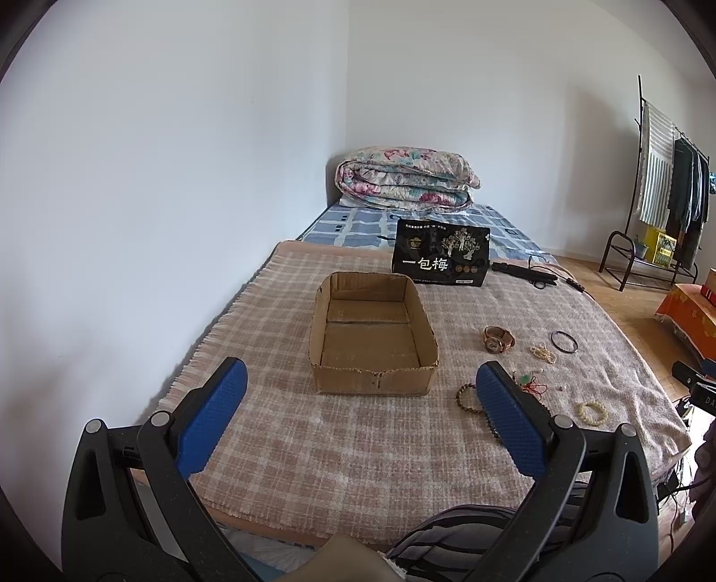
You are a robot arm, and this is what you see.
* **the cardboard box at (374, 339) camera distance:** 18.2 inches
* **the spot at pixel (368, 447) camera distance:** 11.5 inches
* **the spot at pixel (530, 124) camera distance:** 55.7 inches
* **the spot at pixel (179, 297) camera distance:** 15.3 inches
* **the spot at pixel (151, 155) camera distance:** 10.8 inches
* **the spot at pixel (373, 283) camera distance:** 22.0 inches
